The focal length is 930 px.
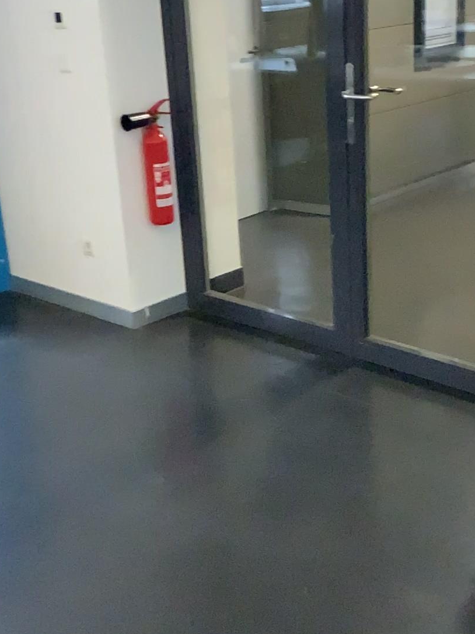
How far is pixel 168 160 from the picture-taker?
4.00 meters

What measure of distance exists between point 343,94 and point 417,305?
3.70 ft

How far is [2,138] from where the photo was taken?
4409 millimetres

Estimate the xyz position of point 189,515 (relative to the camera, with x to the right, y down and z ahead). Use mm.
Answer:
(-133, 562, 2689)

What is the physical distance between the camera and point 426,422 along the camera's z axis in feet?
10.2

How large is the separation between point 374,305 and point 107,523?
1.81 m

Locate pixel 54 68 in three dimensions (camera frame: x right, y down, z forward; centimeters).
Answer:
(-78, -106, 398)

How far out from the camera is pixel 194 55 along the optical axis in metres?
3.96

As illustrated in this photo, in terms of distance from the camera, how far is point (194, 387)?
11.4 ft

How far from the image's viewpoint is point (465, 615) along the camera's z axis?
7.23 ft

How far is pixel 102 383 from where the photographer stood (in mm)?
3569

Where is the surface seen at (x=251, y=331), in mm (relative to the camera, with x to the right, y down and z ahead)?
(59, 59, 3906)

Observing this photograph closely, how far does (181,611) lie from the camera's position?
7.56 feet

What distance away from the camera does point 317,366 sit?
3.59 m

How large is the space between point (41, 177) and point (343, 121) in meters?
1.60

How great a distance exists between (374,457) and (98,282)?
174 cm
